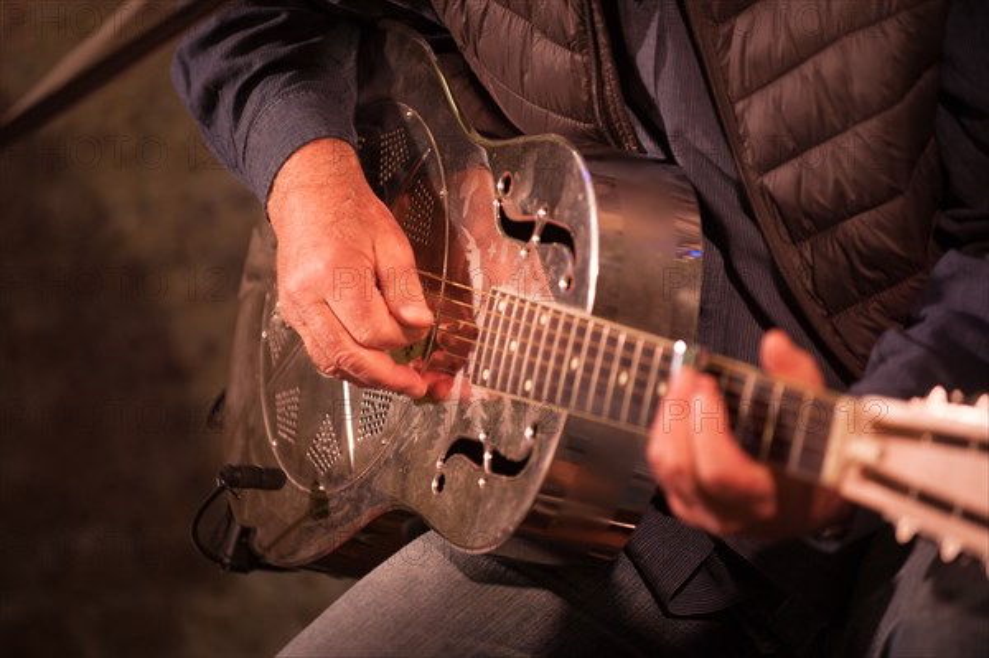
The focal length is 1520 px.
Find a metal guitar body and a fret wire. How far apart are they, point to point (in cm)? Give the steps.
Metal guitar body: pixel (462, 261), depth: about 122.6 cm
Fret wire: pixel (501, 340), depth: about 114.6 cm
Gap in the image plane: about 7.1 cm
Depth gap = 122.6 - 114.6 = 8.0 cm
Distance = sqrt(gap in the image plane^2 + depth gap^2) = sqrt(7.1^2 + 8.0^2) = 10.7 cm
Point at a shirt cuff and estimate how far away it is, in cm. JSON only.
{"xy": [290, 134], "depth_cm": 139.4}
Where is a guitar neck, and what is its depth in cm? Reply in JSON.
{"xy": [640, 378], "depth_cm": 100.9}
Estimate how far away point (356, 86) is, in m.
1.478
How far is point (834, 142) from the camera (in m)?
1.091
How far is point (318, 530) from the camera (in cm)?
141.3
